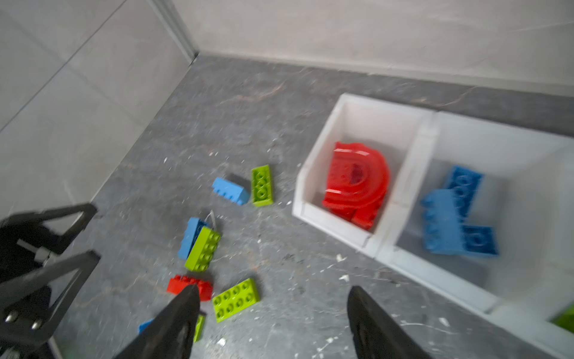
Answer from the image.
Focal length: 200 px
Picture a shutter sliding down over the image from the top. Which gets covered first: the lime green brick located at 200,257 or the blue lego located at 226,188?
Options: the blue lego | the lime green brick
the blue lego
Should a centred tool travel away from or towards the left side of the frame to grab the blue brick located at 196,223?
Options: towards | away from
towards
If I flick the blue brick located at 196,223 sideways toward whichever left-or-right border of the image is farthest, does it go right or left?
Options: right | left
right
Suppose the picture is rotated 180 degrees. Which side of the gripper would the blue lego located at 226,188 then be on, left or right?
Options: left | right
right
